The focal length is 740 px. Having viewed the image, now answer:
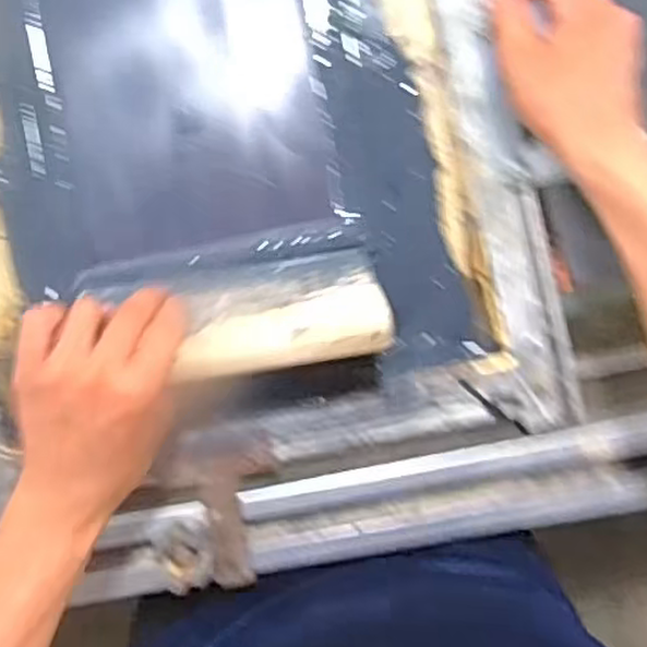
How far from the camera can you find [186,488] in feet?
1.71

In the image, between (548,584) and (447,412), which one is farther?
(548,584)

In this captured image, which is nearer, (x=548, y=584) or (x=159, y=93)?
(x=159, y=93)

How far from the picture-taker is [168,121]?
1.702 ft

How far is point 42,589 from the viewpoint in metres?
0.40

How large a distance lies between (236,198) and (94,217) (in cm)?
10.6

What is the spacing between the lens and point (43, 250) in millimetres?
519

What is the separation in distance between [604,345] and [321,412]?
204 millimetres

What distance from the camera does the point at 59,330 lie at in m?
0.41

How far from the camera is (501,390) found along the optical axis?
533mm

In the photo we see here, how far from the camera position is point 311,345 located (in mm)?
427

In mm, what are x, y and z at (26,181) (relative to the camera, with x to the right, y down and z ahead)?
(-218, -102, 509)

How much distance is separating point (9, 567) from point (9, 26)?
35.9cm

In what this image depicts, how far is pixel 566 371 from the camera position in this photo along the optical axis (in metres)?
0.54

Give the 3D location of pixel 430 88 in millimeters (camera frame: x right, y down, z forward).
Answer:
(75, -167, 517)

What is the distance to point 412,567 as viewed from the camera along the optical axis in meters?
0.58

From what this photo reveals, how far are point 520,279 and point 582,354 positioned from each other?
8.1cm

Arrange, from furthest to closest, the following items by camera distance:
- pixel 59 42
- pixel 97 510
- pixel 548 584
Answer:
pixel 548 584
pixel 59 42
pixel 97 510

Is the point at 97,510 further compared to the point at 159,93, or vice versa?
the point at 159,93

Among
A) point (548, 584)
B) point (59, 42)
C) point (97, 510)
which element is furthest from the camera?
point (548, 584)

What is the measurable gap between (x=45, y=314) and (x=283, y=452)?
0.653 feet

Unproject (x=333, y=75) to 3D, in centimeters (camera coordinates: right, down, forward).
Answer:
(0.7, -17.8, 51.3)

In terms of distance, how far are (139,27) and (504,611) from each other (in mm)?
481
